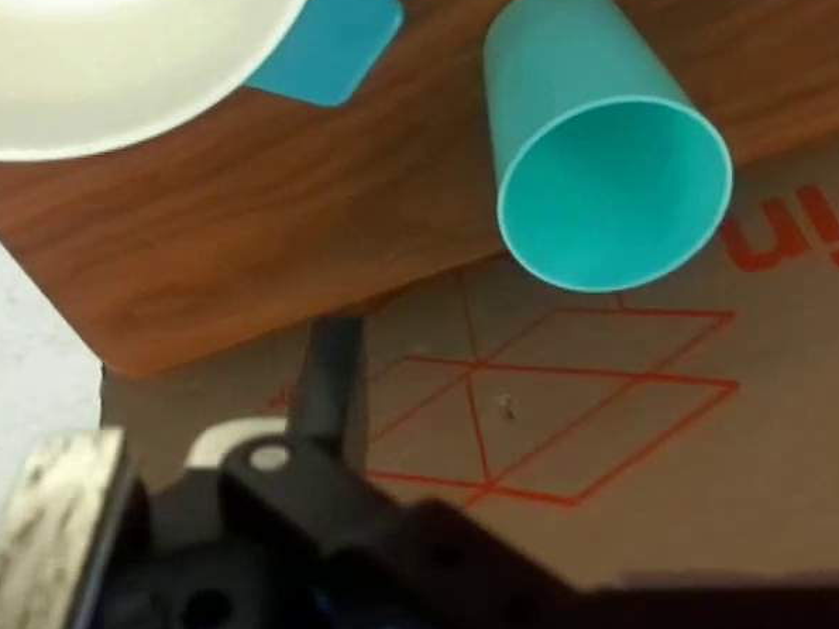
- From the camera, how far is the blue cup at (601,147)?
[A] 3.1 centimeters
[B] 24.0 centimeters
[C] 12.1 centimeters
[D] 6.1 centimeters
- B
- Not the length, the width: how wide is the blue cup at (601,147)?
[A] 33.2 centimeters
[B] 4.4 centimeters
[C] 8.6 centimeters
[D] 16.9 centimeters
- B
